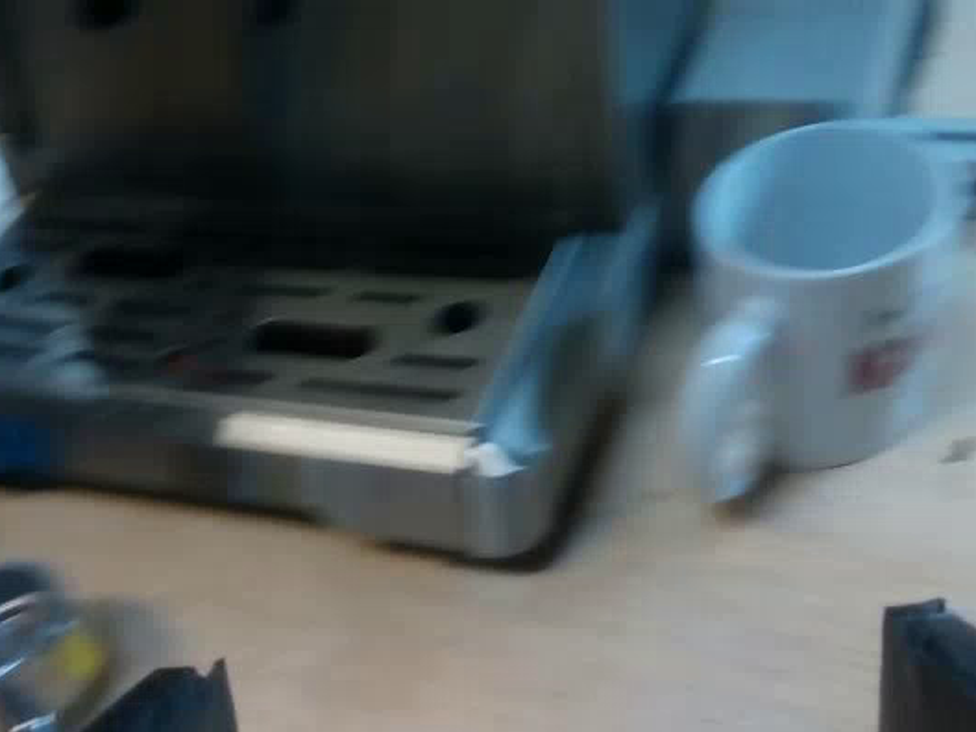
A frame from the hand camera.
Give me the width of the white mug, please.
7.6cm
Give an estimate of the overall length of the white mug.
12.2cm
